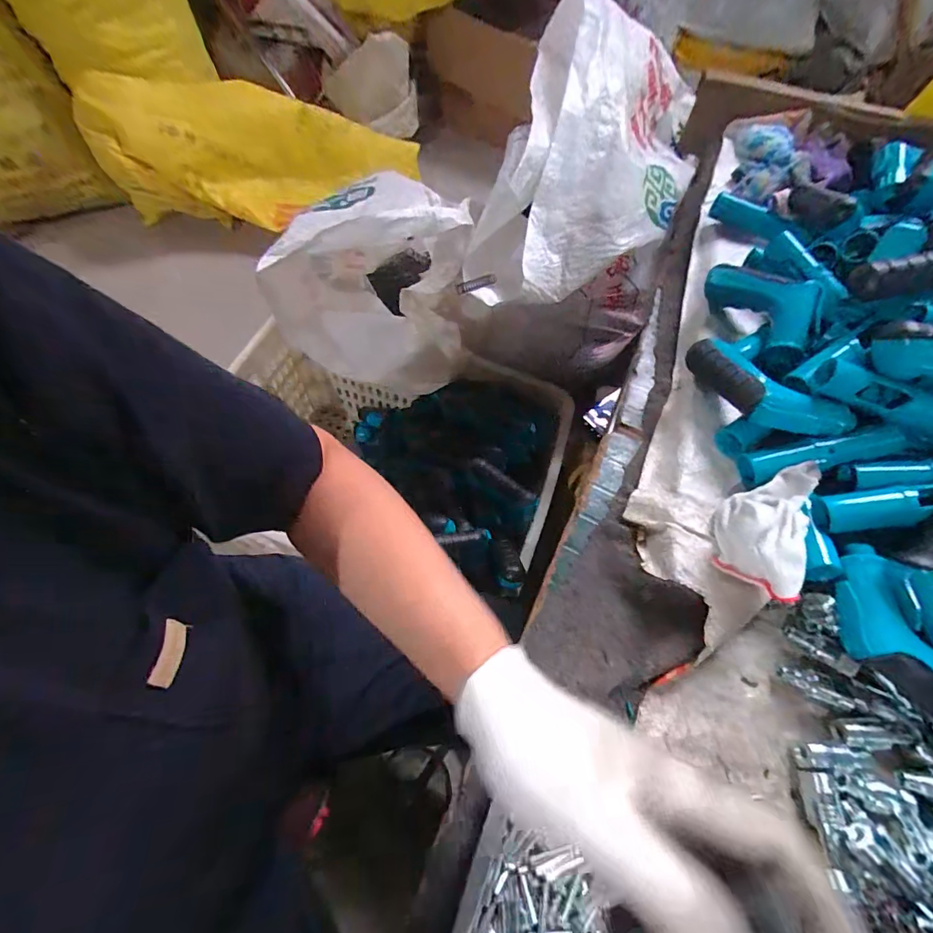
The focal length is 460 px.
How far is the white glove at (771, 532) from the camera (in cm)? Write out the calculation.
Edges: (792, 466), (792, 603)
Actual span ≈ 10.9 cm
Span in pixels = 603 − 466 = 137 px
Distance from the camera = focal length × actual span ÷ span in pixels = 460 × 10.9 ÷ 137 = 36.6 cm
